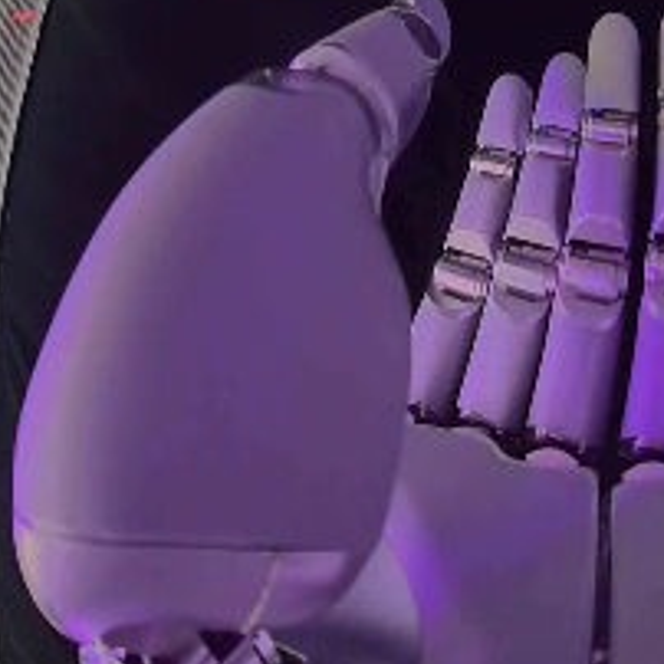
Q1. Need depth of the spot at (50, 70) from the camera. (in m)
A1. 0.977 m

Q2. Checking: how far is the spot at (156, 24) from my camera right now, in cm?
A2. 80.5 cm

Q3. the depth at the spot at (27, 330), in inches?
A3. 40.6 in

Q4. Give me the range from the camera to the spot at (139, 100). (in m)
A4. 0.830 m

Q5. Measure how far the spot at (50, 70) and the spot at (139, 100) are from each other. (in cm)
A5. 41.9 cm

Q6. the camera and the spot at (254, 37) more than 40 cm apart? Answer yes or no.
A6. Yes

